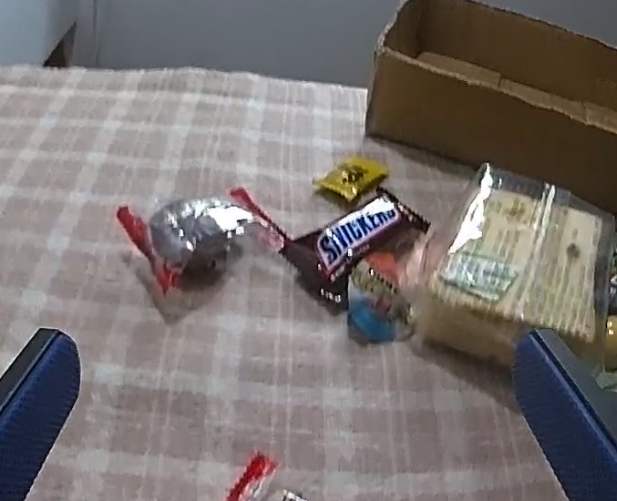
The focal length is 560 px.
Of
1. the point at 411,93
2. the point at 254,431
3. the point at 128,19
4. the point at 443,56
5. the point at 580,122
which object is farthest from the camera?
the point at 128,19

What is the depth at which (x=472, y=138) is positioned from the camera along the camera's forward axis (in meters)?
0.351

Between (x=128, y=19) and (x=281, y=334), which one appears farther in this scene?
(x=128, y=19)

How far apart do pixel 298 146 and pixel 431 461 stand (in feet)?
0.731

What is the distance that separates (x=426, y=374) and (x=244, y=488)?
0.329 ft

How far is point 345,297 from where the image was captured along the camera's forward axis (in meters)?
0.276

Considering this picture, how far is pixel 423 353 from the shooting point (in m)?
0.256

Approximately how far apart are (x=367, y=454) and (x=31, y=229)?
208mm

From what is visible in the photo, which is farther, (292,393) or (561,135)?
(561,135)

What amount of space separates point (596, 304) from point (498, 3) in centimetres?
70.8

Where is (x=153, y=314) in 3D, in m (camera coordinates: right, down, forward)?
(-0.072, 0.031, 0.256)

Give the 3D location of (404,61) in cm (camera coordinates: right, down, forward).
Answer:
(6.0, -11.7, 33.3)

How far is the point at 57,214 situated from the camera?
0.293m

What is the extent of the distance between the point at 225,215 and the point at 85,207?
0.092 metres

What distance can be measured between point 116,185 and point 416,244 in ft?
0.578

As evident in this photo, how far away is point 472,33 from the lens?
457mm

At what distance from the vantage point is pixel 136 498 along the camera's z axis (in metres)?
0.191

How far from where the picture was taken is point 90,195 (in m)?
0.308

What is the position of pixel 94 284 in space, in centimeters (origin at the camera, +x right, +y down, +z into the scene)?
(-10.5, 1.9, 26.2)

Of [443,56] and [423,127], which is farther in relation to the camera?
[443,56]

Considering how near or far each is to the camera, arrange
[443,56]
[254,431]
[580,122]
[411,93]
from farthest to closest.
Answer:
[443,56]
[411,93]
[580,122]
[254,431]

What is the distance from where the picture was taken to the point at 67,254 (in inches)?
10.75

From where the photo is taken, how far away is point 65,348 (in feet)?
0.341
